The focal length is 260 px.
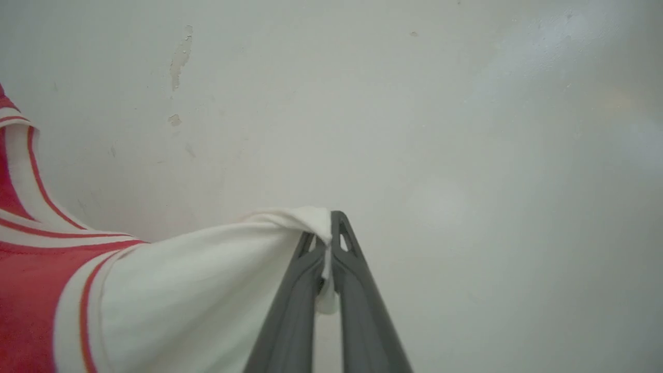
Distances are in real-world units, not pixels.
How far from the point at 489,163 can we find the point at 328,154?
261 millimetres

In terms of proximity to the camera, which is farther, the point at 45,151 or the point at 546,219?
the point at 546,219

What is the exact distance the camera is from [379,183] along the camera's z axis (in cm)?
39.8

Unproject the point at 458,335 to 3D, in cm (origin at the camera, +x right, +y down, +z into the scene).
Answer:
(20.4, 23.8, 39.7)

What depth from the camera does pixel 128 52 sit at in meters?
0.365

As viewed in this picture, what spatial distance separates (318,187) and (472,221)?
0.833 feet

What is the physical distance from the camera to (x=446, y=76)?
1.324ft

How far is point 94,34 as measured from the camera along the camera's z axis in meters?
0.355

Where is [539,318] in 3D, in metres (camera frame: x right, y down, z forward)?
(0.352, 0.223, 0.413)

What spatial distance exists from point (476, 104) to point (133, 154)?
52.7 cm

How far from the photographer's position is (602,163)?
0.324 meters

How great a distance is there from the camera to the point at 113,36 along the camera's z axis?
362 millimetres

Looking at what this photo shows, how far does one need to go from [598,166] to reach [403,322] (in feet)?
1.144

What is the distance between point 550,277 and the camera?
414mm

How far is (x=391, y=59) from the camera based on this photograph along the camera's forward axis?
0.399 metres

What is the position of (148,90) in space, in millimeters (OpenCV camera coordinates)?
(-267, -140, 367)

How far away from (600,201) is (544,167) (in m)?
0.090

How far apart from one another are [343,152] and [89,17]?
43.2 cm

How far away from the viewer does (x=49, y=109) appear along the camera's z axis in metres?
0.344
